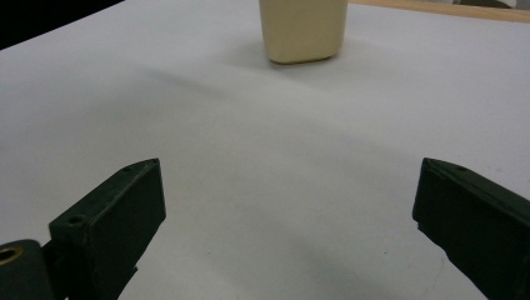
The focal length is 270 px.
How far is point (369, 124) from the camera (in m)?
0.21
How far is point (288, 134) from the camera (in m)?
0.22
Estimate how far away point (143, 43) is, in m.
0.38
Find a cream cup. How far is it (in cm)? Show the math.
Pixel: (304, 28)
Opposite edges: (263, 31), (344, 31)
Size in pixels = 344 - 263 = 81 px
Real size ~ 7.9 cm
Distance from the camera = focal length * real size / size in pixels = 270 * 7.9 / 81 = 26.3 cm
